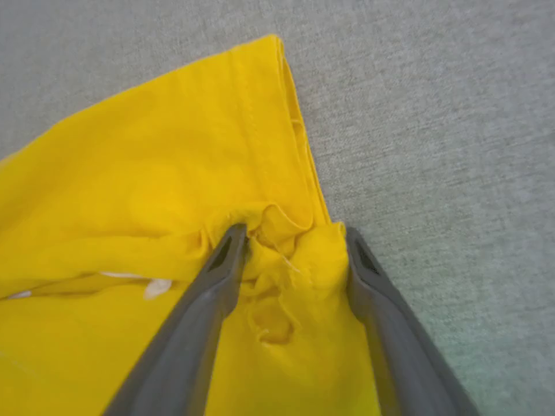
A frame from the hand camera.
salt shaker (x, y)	not visible
the point at (x=361, y=223) observed depth	0.096 m
lens-to-point at (x=392, y=227) distance	0.093 m
camera depth of the garment at (x=143, y=190)	0.115 m
